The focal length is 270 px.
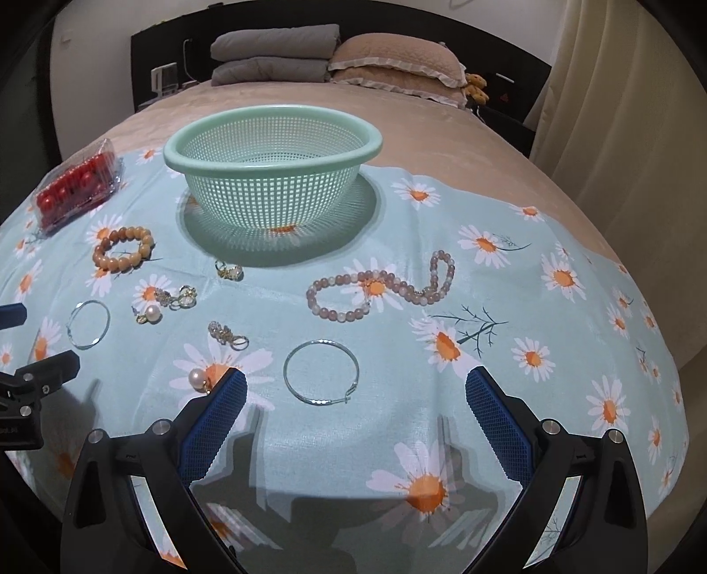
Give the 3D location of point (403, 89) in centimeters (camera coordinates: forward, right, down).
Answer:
(103.4, 24.9, -99.6)

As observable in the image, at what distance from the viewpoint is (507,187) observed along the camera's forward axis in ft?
1.273

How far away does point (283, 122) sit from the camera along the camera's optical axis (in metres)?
0.288

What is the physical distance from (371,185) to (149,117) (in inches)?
32.78

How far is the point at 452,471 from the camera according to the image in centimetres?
12.4

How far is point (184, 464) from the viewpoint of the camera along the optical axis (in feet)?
0.174

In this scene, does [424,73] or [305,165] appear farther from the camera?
[424,73]

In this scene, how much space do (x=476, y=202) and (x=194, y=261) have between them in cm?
32.7

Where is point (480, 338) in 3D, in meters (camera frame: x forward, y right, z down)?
(0.186, 0.096, 0.033)

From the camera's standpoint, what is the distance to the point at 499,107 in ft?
4.122

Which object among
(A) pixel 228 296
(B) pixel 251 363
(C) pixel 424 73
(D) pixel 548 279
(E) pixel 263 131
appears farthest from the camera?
(C) pixel 424 73

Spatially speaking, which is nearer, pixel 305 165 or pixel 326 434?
pixel 326 434

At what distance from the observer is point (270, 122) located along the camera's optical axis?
28.3cm

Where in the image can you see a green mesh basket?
(274, 176)

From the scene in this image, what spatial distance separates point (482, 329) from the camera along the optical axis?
0.630 feet

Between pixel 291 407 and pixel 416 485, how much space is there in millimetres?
83

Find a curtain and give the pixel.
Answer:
(619, 154)

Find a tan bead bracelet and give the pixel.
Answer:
[122, 249]

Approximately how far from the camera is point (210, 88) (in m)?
0.875

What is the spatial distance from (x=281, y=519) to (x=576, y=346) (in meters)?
0.260

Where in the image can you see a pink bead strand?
(393,282)
